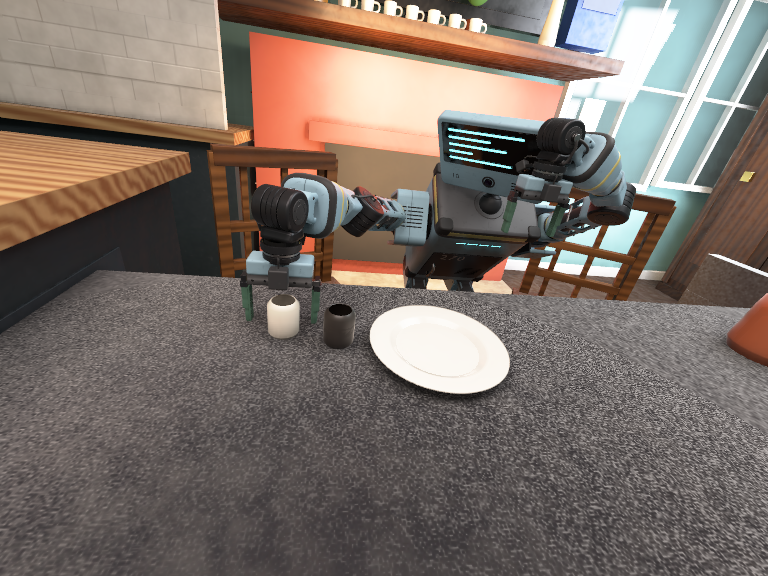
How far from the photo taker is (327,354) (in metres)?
0.572

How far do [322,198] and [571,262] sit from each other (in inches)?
130.62

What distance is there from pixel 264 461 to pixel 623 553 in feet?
1.327

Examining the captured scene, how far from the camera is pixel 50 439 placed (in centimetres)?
37.9

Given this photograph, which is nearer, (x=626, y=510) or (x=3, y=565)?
(x=3, y=565)

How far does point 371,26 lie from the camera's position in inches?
67.15

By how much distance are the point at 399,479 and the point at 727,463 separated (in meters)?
0.483

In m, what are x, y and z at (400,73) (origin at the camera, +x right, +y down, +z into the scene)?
(0.098, -1.272, 1.954)

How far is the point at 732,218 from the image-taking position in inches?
102.88

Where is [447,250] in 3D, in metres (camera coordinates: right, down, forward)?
(0.223, -0.132, 1.156)

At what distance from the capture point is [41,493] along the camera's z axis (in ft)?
1.083

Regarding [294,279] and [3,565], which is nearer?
[3,565]

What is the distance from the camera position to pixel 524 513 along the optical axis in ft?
1.226

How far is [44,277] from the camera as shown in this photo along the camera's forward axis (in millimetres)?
596

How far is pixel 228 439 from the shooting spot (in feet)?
1.337

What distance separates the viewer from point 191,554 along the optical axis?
0.302 meters

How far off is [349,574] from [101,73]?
7.565 feet

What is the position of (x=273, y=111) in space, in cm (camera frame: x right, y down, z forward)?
(-66.1, -105.5, 197.0)

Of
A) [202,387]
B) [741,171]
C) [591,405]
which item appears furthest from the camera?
[741,171]

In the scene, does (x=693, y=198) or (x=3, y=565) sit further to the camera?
(x=693, y=198)

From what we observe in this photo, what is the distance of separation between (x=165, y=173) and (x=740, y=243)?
3743 mm

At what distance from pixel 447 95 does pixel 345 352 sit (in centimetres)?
200.8

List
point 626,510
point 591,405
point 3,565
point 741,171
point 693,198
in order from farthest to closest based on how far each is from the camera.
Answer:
point 693,198, point 741,171, point 591,405, point 626,510, point 3,565
